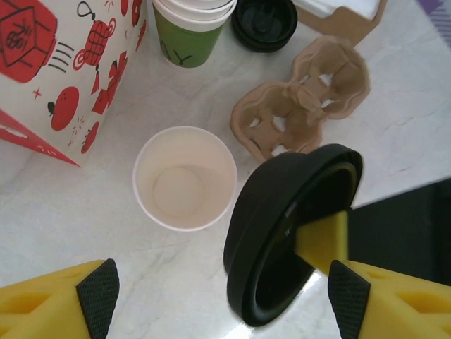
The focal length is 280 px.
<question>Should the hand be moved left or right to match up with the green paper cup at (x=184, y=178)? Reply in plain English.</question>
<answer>Aligning the TCP with the green paper cup at (x=184, y=178) requires a shift to the left.</answer>
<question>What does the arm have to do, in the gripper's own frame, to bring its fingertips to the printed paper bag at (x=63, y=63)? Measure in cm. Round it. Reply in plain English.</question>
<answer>The hand-frame displacement from the fingertips to the printed paper bag at (x=63, y=63) is 11 centimeters to the left, 5 centimeters up and 14 centimeters forward.</answer>
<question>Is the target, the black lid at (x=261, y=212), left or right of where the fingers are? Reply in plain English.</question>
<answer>The side of the gripper that the black lid at (x=261, y=212) is on is the right.</answer>
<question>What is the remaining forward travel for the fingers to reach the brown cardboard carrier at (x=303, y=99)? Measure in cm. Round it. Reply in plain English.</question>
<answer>Only counting the approach direction, the brown cardboard carrier at (x=303, y=99) is forward of the fingertip plane by 28 centimeters.</answer>
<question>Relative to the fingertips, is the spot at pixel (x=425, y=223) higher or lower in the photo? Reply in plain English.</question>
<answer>In the photo, the spot at pixel (x=425, y=223) appears higher than the fingertips.</answer>
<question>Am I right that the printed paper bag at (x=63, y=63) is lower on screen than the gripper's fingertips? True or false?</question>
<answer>False.</answer>
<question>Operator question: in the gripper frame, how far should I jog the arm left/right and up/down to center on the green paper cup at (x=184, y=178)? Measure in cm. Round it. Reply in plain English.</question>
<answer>The sideways and vertical offset from the gripper's axis to the green paper cup at (x=184, y=178) is 4 centimeters to the left and 8 centimeters down.</answer>
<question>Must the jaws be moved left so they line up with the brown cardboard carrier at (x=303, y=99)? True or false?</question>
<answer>False</answer>
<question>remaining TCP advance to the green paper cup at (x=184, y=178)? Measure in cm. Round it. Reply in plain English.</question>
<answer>Ignoring sideways offset, the green paper cup at (x=184, y=178) is ahead of the fingertips along the approach axis by 23 centimeters.</answer>
